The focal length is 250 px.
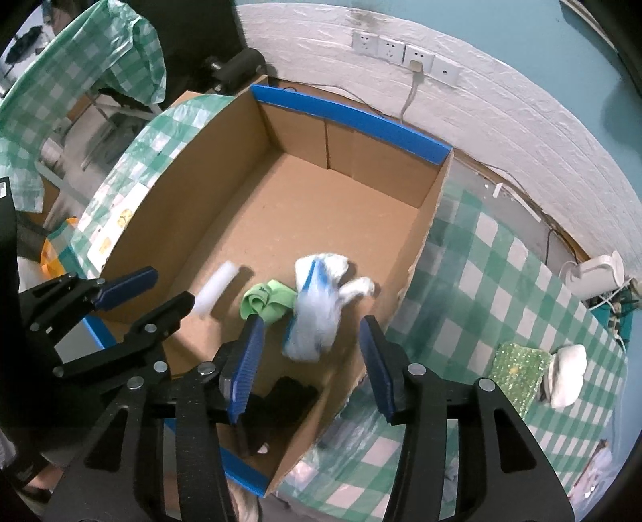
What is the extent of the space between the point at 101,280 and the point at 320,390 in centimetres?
21.8

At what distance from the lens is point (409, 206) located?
0.272 meters

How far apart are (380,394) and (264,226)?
0.240 m

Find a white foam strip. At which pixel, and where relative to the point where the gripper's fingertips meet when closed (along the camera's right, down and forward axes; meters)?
(215, 293), offset (-0.096, -0.003, 0.104)

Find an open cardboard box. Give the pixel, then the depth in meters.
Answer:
(169, 209), 0.220 meters

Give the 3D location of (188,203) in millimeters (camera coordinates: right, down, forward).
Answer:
(-132, -62, 241)

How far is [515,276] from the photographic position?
8.96 inches

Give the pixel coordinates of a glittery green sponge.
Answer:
[518, 372]

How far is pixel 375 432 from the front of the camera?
0.642 ft

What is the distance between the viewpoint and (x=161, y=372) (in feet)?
0.297

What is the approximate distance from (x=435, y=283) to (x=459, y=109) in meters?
0.651

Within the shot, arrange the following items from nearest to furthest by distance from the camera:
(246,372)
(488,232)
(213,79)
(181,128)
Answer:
(246,372), (488,232), (181,128), (213,79)

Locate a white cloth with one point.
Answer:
(568,374)

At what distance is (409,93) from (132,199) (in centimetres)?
79.6

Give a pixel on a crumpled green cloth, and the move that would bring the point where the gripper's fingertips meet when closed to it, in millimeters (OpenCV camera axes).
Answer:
[267,301], offset (-41, 2, 97)

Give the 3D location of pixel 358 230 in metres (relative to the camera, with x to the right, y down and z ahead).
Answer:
(0.054, -0.034, 0.272)

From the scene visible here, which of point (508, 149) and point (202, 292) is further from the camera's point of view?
point (508, 149)

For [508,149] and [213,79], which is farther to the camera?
[213,79]

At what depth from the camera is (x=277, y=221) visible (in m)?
0.286

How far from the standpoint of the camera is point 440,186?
6.16 inches

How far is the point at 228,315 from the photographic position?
0.259m

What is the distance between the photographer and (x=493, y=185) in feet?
2.151
